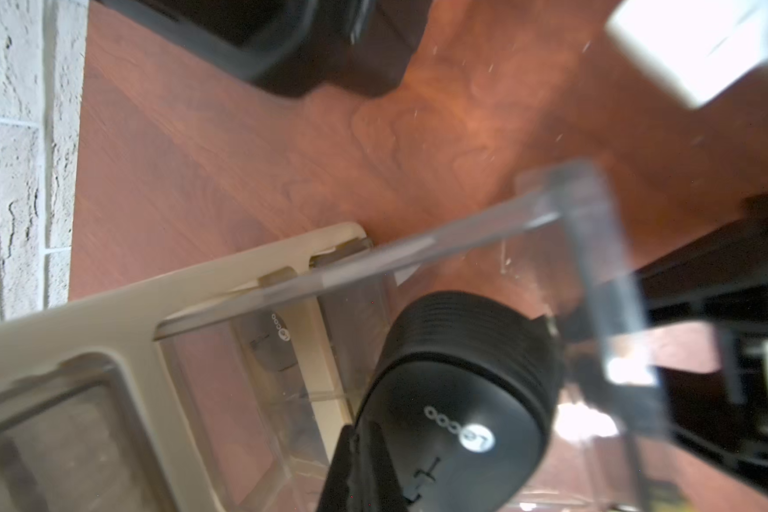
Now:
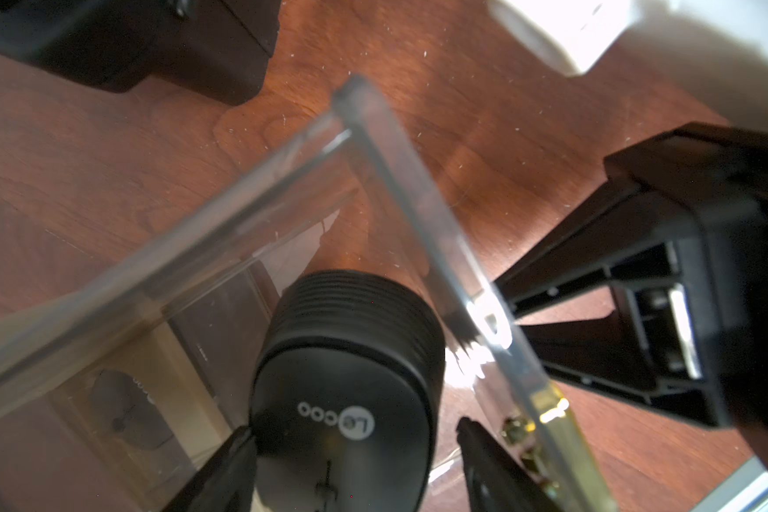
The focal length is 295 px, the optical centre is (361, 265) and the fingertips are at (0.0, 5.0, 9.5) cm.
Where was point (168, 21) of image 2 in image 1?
[342, 48]
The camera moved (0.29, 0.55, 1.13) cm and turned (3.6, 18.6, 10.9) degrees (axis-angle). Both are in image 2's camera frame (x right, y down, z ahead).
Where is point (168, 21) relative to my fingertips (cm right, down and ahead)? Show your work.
In image 1: (342, 48)
Lens distortion: small
With the camera's turn undone = (342, 48) rotated by (-3.6, -18.6, -10.9) degrees = (201, 73)
Parallax in y = 73 - 21 = 52 px
Pixels from centre = 73 - 265 = -192 px
Depth = (focal length * move down - pixels from centre * move ahead) / parallax = (295 * 0.55 - (-192) * 1.13) / 52 = (162.25 - (-216.96)) / 52 = 379.21 / 52 = 7.3 cm
Right of the camera ≈ -4.8 cm
Down from the camera ≈ -5.7 cm
From the fingertips = (right, down, depth) - fingertips = (-4.8, -5.7, 7.3) - (0.0, 5.0, 9.5) = (-4.8, -10.7, -2.2) cm
Between the fingers? no
